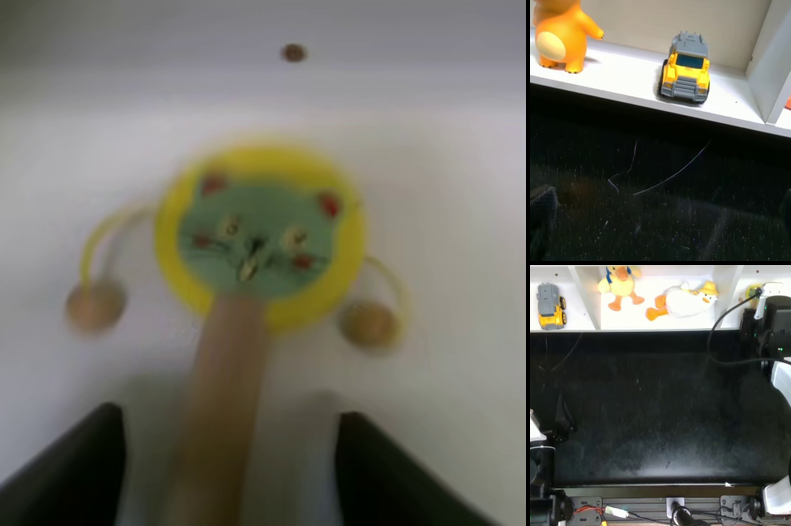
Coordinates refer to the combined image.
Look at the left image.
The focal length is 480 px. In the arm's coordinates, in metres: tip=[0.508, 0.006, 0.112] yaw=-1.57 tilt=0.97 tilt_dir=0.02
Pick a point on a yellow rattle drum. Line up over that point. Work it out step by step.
Yellow rattle drum: pixel (260, 232)
Where the gripper would land: (237, 418)
Error right in the picture ≈ 0.004 m
Error up in the picture ≈ 0.048 m
Picture right, in the arm's axes = (cos(yaw), sin(yaw)) = (cos(-1.57), sin(-1.57)) = (0.001, -1.000)
Picture up, in the arm's axes = (-sin(yaw), cos(yaw)) = (1.000, 0.001)
Move = error right × picture right + error up × picture up = 0.004 × (0.001, -1.000) + 0.048 × (1.000, 0.001) = (0.048, -0.004) m
Goal = tip + move = (0.508, 0.006) + (0.048, -0.004) = (0.556, 0.002) m
Length of the move = √(0.048² + (-0.004)²) = 0.048 m
Already lined up (within 0.02 m)? 0.048 ≥ 0.02, so no
